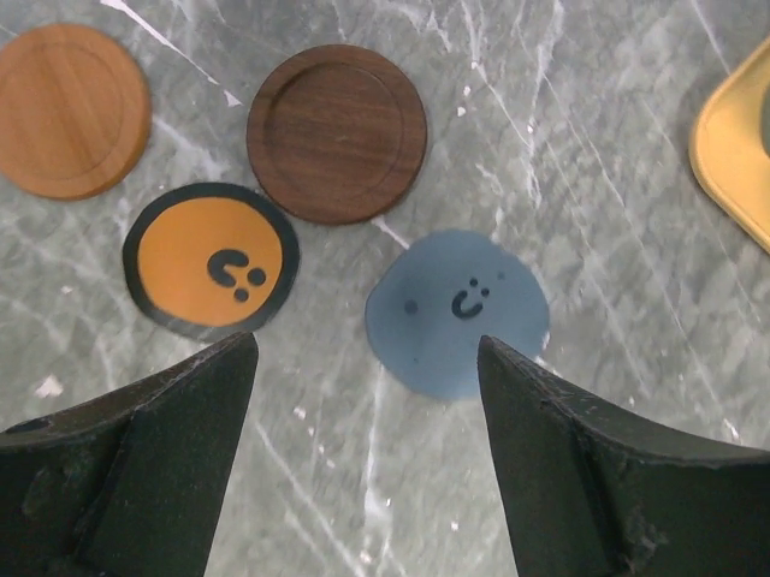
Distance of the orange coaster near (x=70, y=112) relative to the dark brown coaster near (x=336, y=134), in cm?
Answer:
about 13.8 centimetres
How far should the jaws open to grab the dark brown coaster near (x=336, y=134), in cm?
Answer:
about 9.0 centimetres
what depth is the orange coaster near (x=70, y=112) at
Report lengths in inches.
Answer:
about 9.4 inches
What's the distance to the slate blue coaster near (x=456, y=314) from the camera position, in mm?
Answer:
about 237 millimetres
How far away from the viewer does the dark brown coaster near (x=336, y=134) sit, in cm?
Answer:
about 23.3 centimetres
